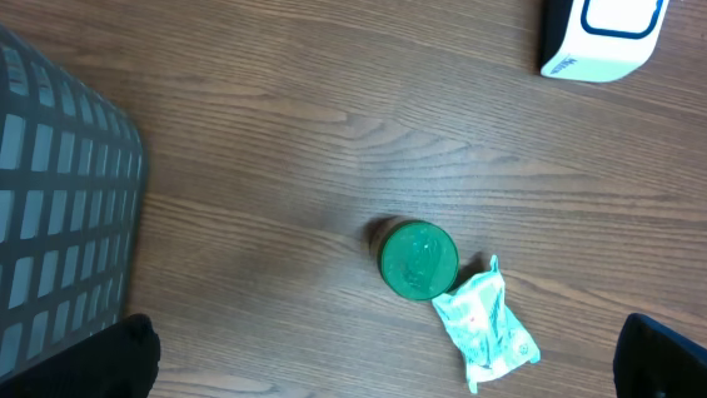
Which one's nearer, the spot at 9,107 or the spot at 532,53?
spot at 9,107
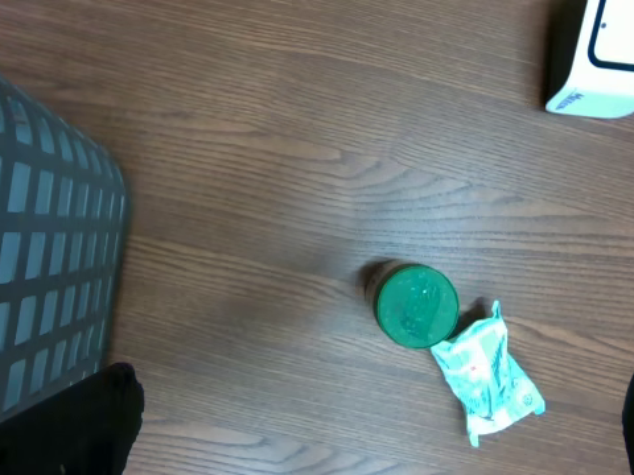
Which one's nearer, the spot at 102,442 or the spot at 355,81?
spot at 102,442
